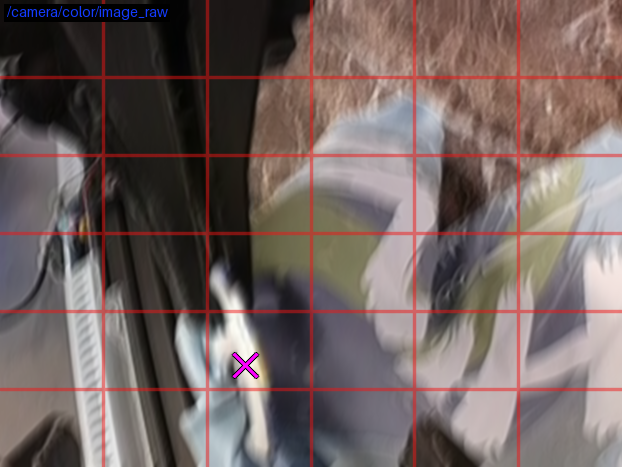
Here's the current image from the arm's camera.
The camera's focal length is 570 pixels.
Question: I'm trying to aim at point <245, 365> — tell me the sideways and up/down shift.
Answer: 0 mm right; 8 mm up.

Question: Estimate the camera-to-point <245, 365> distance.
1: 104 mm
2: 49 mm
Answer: 1

